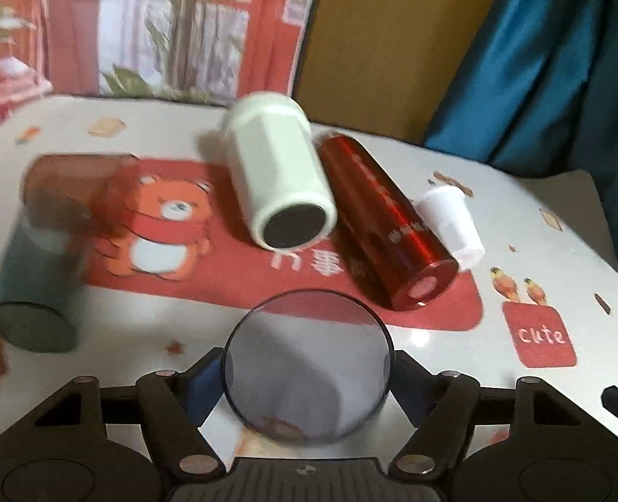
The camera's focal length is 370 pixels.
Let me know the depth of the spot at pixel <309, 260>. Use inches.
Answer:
12
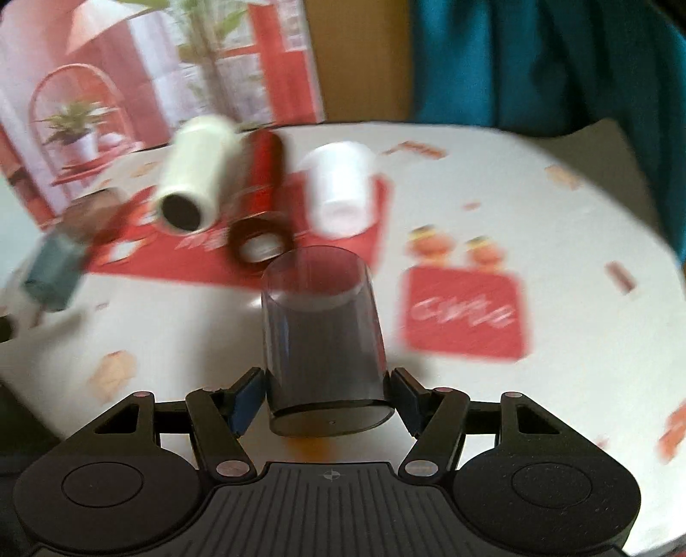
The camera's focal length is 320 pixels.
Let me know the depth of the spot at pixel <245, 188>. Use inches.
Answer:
10
